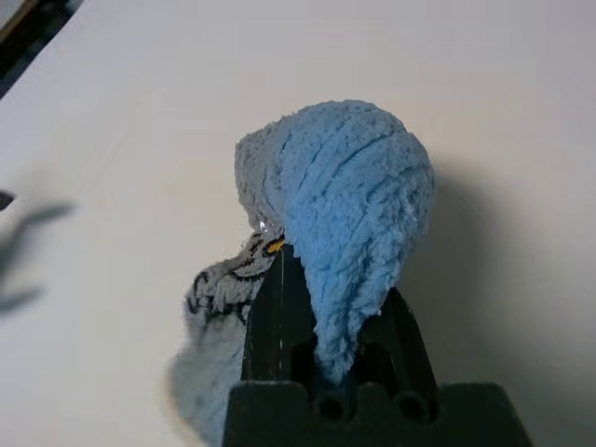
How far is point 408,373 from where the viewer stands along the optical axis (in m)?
0.07

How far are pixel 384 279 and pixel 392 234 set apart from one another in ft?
0.04

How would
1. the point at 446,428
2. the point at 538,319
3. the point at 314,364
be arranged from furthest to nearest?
the point at 538,319 > the point at 314,364 > the point at 446,428

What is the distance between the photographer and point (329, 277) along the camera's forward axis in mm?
87

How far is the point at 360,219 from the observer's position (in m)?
0.09

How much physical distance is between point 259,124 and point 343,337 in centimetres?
21.0

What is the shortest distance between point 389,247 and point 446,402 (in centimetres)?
3.5

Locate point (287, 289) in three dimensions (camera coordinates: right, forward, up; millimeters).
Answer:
(-1, 93, -17)

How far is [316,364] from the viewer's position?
0.08 meters

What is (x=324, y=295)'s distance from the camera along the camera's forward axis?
8.6 centimetres

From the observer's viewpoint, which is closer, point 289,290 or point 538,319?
point 289,290

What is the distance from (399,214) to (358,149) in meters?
0.02

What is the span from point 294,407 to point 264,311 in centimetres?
3.0

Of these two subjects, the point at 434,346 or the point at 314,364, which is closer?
the point at 314,364

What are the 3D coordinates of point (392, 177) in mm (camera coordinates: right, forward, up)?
(25, 91, 11)

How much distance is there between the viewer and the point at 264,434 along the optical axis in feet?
0.19

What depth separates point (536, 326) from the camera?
0.424ft

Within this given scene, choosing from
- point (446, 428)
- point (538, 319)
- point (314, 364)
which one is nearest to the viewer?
point (446, 428)

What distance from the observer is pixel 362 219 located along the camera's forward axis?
88 mm

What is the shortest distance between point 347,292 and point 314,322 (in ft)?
0.04

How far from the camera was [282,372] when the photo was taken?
7.5 cm

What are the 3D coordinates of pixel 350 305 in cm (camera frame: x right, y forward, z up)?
(1.4, 8.6, -1.9)
